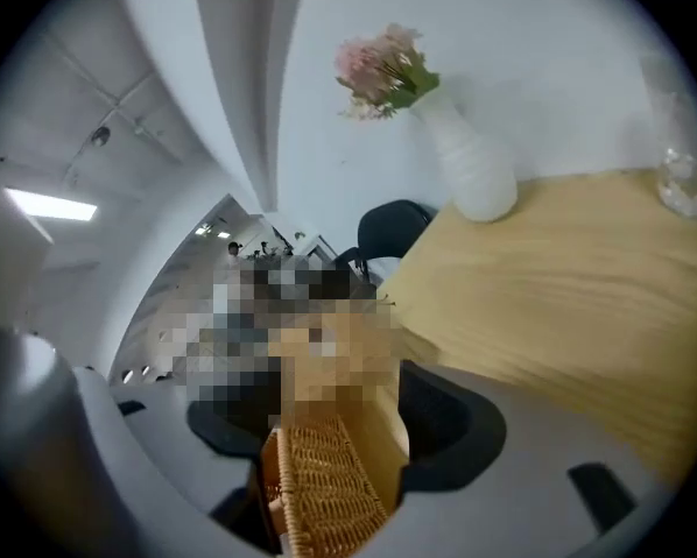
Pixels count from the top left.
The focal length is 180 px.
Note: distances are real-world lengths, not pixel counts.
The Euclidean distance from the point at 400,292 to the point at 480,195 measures 7.5 in.
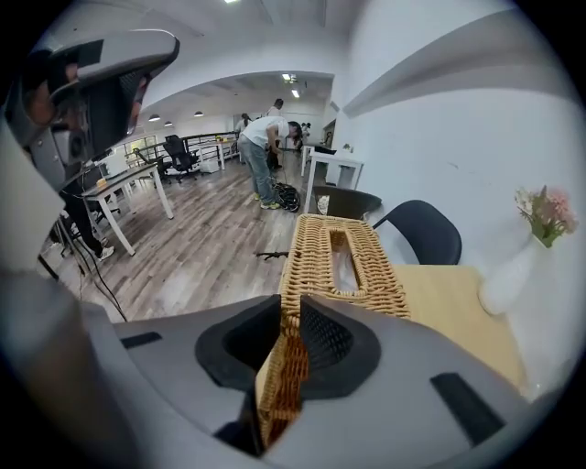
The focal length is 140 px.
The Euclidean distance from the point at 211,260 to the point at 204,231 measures 18.6 in.
